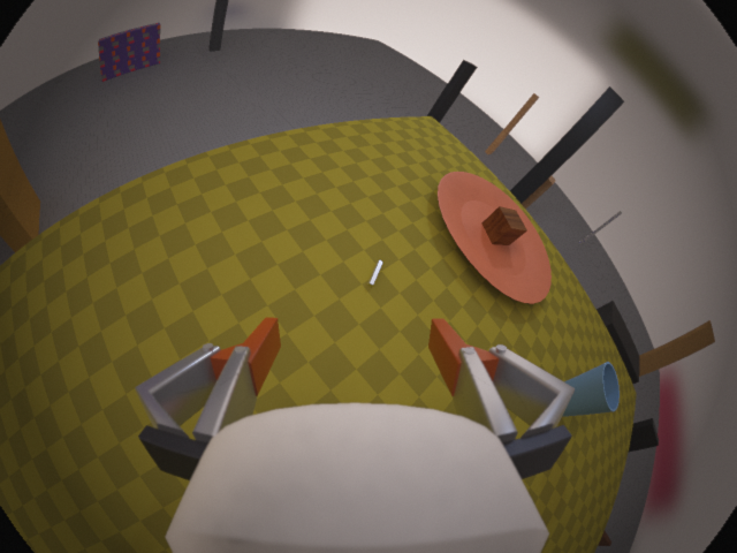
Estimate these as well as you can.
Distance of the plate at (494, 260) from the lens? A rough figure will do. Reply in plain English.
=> 38 centimetres or so.
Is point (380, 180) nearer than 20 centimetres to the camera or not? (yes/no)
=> no
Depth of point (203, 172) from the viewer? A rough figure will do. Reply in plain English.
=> 27 centimetres or so.
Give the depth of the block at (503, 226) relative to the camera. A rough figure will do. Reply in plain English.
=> Close to 38 centimetres.
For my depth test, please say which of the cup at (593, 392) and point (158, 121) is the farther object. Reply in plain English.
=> Point (158, 121) is further.
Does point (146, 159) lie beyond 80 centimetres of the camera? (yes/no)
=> yes
